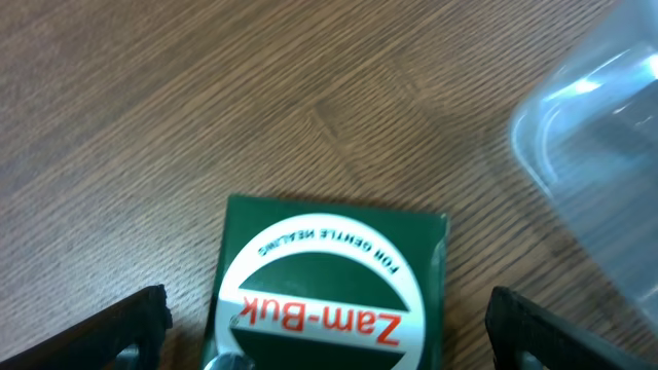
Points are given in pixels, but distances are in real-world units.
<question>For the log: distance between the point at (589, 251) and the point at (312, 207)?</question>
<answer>roughly 0.096 m</answer>
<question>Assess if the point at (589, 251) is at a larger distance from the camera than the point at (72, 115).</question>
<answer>nope</answer>
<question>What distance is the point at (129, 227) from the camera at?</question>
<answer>roughly 0.126 m</answer>
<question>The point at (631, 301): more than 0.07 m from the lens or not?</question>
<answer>yep</answer>
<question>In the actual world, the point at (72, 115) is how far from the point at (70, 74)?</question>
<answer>roughly 0.020 m</answer>
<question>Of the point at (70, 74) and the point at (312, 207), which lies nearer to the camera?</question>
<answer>the point at (312, 207)</answer>
